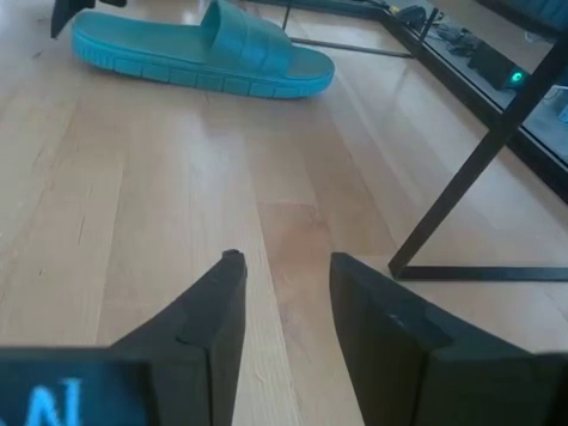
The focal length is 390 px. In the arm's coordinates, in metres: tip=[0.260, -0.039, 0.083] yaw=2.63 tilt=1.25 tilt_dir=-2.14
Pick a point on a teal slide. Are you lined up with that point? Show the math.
Teal slide: pixel (232, 54)
Going straight down, the gripper lands at: (234, 424)
Offset right in the picture ≈ -0.023 m
Offset up in the picture ≈ 0.304 m
Picture right, in the arm's axes = (cos(yaw), sin(yaw)) = (cos(2.63), sin(2.63)) = (-0.872, 0.490)
Picture up, in the arm's axes = (-sin(yaw), cos(yaw)) = (-0.490, -0.872)
Move = offset right × picture right + offset up × picture up = -0.023 × (-0.872, 0.490) + 0.304 × (-0.490, -0.872) = (-0.129, -0.276) m
Goal = tip + move = (0.260, -0.039) + (-0.129, -0.276) = (0.131, -0.315) m
Distance to move = √((-0.129)² + (-0.276)²) = 0.305 m
Lined up (within 0.02 m)? 0.305 ≥ 0.02, so no
